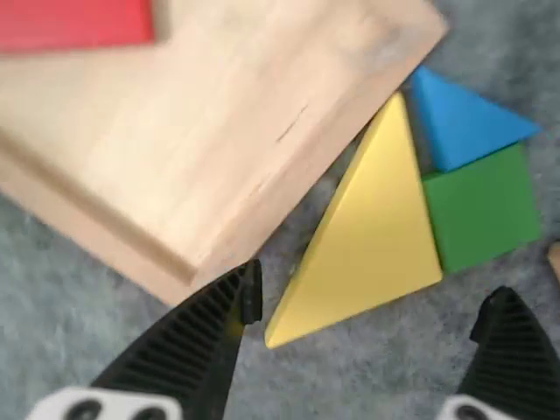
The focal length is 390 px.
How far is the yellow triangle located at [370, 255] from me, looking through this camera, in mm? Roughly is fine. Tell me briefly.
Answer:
137 millimeters.
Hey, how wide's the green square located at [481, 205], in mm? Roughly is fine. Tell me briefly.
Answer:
Just about 36 millimeters.
